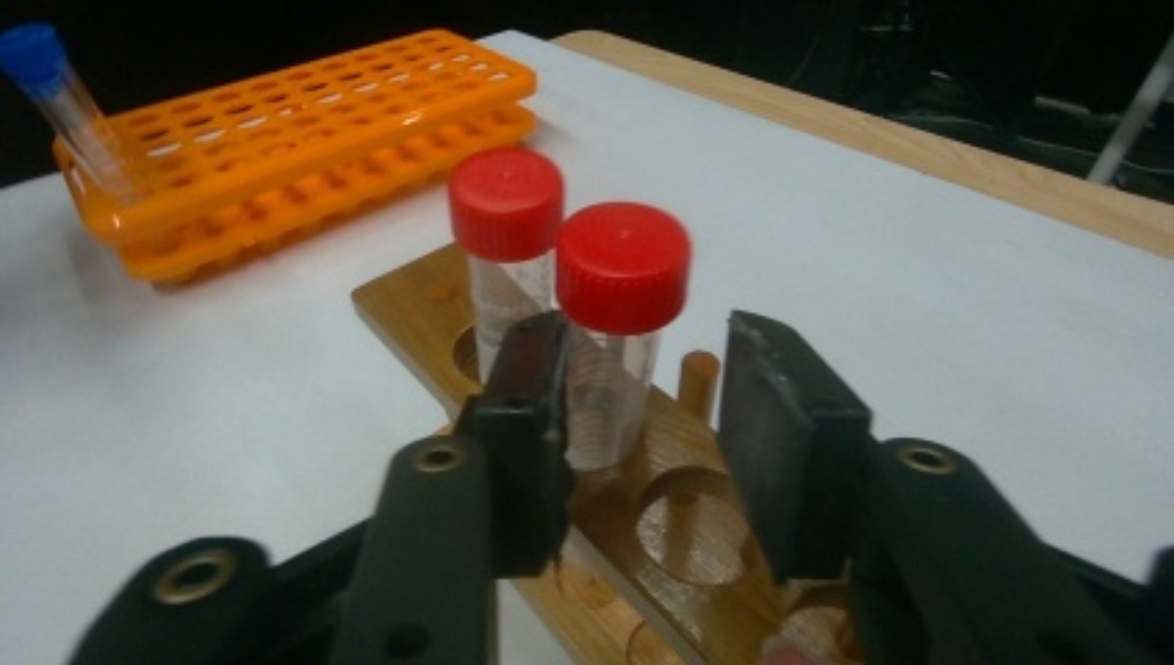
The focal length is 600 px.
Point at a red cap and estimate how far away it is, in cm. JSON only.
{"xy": [621, 256], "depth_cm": 7.2}
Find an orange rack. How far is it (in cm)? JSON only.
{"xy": [267, 156], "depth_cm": 30.0}
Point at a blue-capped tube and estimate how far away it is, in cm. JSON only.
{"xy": [34, 62], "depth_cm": 22.6}
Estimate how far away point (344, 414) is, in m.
0.237
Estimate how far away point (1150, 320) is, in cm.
25.5
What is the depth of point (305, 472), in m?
0.218
